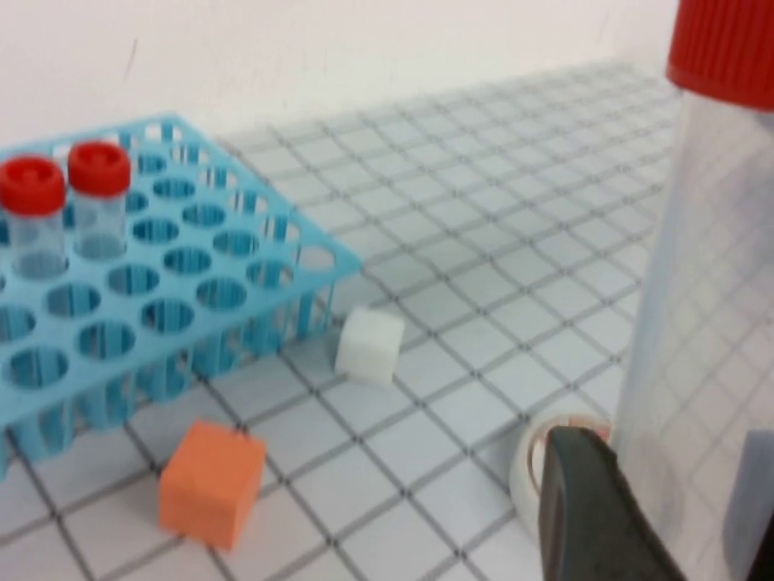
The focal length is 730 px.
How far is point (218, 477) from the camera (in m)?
0.324
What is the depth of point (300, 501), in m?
0.364
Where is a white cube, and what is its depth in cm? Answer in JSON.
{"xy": [369, 344], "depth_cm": 42.5}
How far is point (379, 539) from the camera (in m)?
0.357
